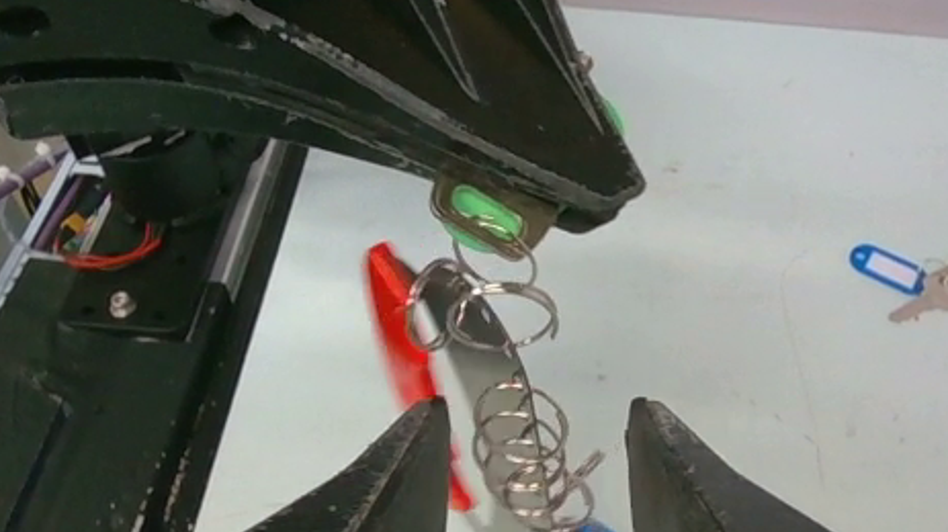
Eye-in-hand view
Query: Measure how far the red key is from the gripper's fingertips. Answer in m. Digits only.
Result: Not in the image
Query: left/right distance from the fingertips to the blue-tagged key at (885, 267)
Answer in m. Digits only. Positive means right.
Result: 0.209
